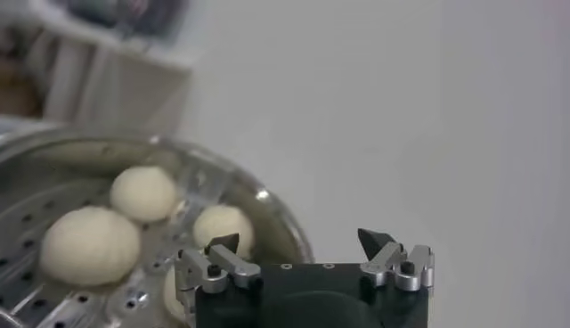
Point [178, 52] has a depth from the camera of 90.8cm.
The distance from the camera to point [512, 73] comes out to 39.8cm.
Measured from the camera, point [472, 199] is 42.2cm away.
As for point [119, 69] and point [330, 102], the farther away is point [119, 69].
Looking through the camera, point [259, 275] is about 15.2cm away.
